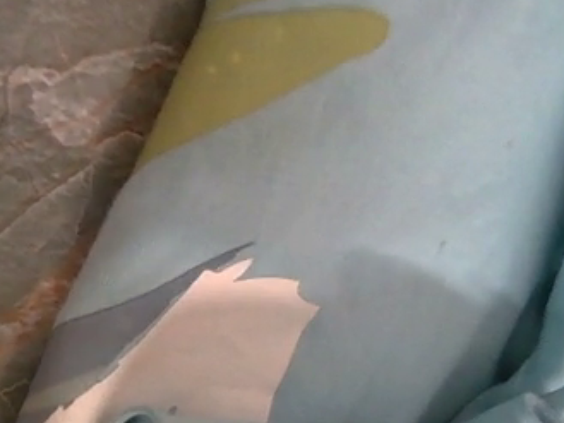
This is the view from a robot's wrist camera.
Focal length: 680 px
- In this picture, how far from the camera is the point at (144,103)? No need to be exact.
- 98 mm
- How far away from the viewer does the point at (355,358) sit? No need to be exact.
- 134 mm
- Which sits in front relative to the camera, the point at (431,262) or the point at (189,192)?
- the point at (189,192)
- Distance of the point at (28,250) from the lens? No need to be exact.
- 94 mm
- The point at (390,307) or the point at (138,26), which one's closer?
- the point at (138,26)
